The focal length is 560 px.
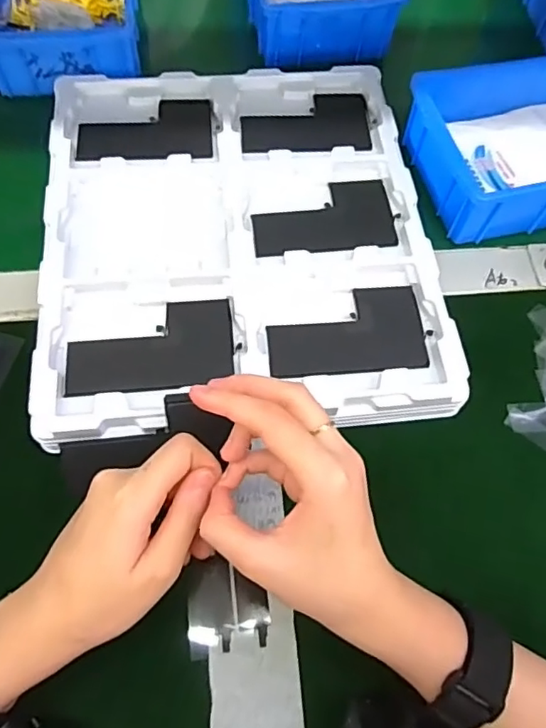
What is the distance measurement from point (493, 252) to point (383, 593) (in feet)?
0.979

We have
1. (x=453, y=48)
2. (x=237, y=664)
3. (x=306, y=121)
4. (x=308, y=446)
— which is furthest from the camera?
(x=453, y=48)

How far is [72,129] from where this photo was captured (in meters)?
0.446

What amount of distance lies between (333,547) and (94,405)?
0.581 ft

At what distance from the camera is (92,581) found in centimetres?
26.0

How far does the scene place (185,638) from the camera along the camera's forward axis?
1.040 ft

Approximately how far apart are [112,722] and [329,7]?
0.551 m

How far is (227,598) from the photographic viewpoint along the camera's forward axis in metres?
0.327

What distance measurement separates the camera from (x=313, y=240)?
0.412 meters

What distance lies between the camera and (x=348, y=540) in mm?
252

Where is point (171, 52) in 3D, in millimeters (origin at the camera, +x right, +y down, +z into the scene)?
(-191, -587, 1055)

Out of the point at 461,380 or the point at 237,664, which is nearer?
the point at 237,664

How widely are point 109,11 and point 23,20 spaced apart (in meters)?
0.081

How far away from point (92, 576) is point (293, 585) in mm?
93

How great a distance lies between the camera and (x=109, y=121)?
17.95 inches

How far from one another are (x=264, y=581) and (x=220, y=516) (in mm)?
35

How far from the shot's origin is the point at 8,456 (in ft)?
1.165

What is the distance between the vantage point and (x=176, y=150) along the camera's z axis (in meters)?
0.441

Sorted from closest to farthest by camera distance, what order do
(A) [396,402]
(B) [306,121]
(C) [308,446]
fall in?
1. (C) [308,446]
2. (A) [396,402]
3. (B) [306,121]

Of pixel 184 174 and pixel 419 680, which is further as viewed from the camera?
pixel 184 174

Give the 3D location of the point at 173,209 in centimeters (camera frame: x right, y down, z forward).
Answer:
(-7.4, -11.4, 41.3)

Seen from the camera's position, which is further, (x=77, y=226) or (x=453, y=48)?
(x=453, y=48)

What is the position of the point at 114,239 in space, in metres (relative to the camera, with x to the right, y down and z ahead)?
(-0.113, -0.088, 0.398)
